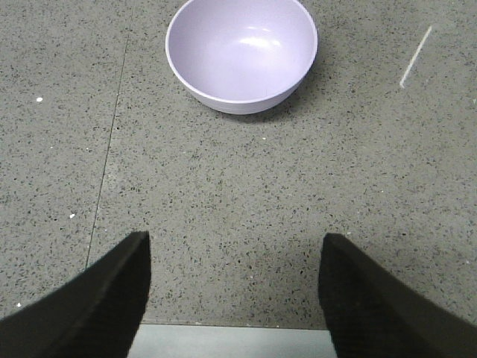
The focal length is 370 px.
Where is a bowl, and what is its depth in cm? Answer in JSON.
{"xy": [241, 55], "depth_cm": 37.5}
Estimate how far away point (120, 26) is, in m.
0.41
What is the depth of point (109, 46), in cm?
40.2
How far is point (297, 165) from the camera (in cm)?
33.8
